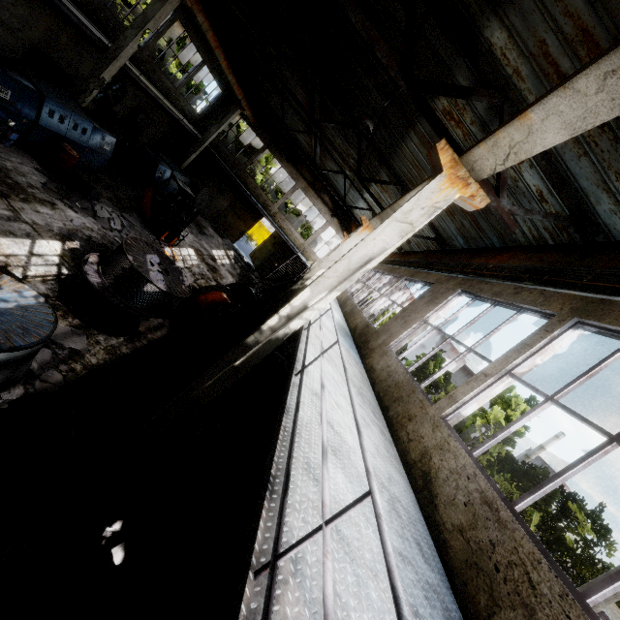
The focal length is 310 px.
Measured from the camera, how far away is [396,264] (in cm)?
1761

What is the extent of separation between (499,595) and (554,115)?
4.53 metres

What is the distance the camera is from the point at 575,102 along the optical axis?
9.14ft

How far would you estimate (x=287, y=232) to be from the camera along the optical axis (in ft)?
88.5

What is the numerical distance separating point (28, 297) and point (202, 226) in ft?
62.9

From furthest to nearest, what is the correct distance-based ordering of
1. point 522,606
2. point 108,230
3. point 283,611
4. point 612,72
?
point 108,230
point 522,606
point 612,72
point 283,611

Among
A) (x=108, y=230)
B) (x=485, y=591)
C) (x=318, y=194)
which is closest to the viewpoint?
(x=485, y=591)

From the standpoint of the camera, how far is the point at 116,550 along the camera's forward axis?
454cm

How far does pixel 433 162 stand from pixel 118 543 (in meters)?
7.73

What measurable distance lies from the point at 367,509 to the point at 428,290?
9.04 m

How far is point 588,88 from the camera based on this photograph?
262cm

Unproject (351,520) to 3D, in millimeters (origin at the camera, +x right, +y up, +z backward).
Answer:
(318, -1626, -2393)

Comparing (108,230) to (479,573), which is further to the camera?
(108,230)

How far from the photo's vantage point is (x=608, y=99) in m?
2.55

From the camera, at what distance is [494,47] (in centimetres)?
517

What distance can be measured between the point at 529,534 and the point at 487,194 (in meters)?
5.30

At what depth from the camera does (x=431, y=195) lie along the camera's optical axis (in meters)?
4.98

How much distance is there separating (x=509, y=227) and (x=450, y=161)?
6.68 feet

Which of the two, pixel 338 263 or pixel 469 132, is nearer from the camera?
pixel 338 263

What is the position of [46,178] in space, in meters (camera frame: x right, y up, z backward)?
(-8.62, 4.30, -10.16)

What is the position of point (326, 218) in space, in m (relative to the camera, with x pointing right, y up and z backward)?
(1.46, 7.88, -26.69)

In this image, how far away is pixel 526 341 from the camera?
5.21 meters

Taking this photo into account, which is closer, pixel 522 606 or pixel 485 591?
pixel 522 606
